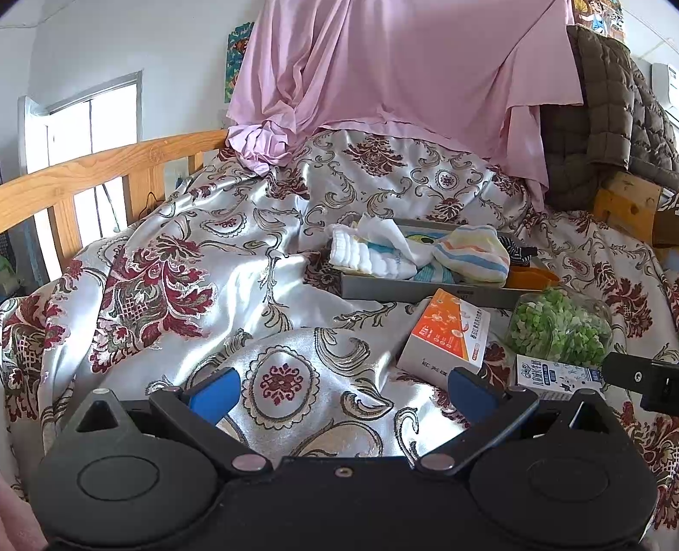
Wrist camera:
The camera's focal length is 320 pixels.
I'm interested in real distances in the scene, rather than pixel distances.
The spot at <283, 329> and the spot at <330, 107> are 977 mm apart.
The distance from the camera to the spot at <283, 329> is 345 mm.
Looking through the camera, the spot at <103, 409> is about 70 mm away.
